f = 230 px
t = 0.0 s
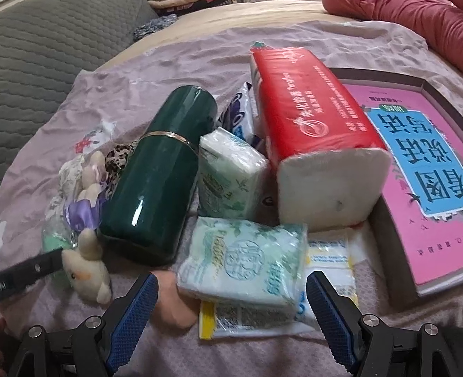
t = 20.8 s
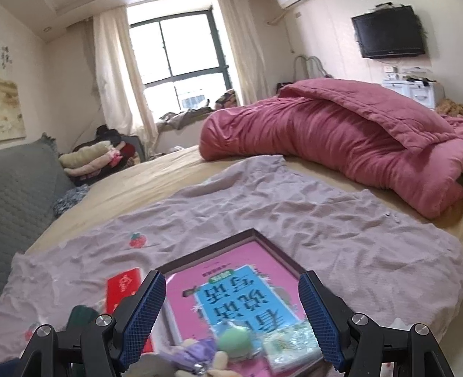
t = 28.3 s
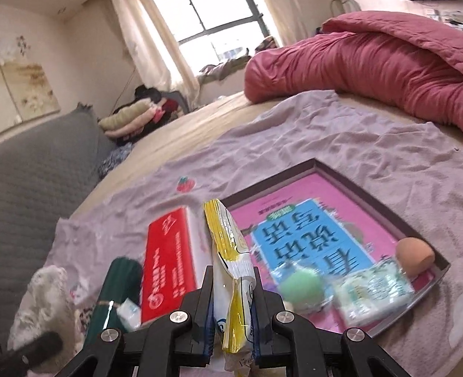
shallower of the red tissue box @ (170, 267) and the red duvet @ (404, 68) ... the red tissue box
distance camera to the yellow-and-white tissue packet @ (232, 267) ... 9.1 cm
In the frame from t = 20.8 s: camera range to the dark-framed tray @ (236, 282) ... 37.5 cm
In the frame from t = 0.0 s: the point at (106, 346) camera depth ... 5.6 cm
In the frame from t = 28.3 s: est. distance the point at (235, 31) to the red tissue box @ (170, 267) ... 391.5 cm
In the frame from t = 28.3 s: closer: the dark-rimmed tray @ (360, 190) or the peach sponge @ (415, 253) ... the peach sponge
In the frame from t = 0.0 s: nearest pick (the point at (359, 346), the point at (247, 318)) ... the point at (359, 346)
